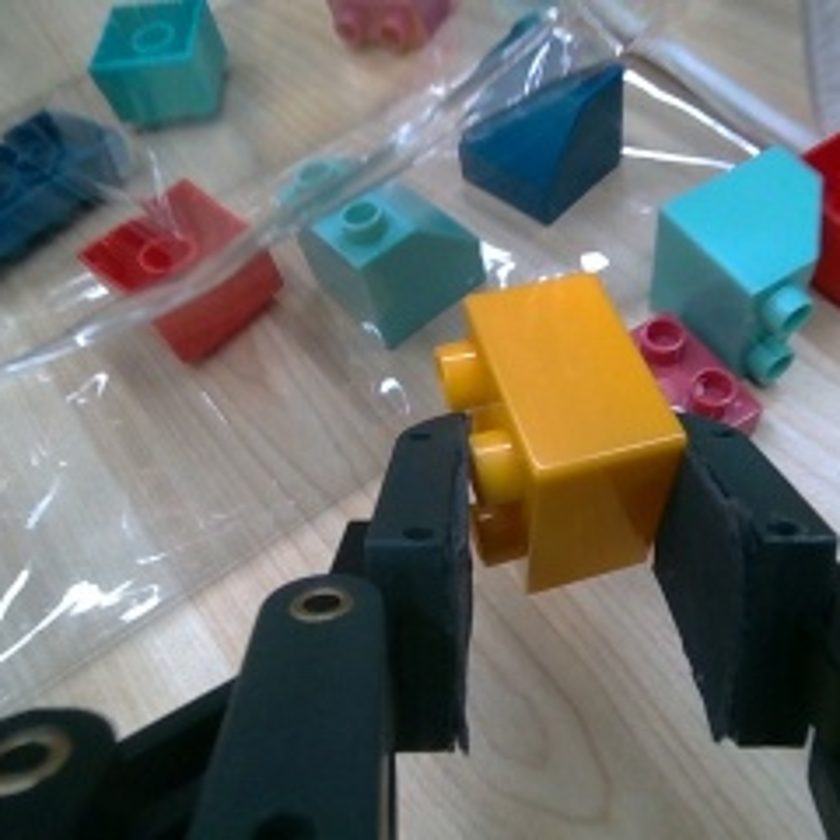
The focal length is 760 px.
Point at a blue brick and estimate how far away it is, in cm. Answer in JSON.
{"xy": [159, 68], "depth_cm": 21.6}
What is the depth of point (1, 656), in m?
0.152
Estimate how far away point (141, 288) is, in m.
0.173
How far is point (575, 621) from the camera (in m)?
0.144
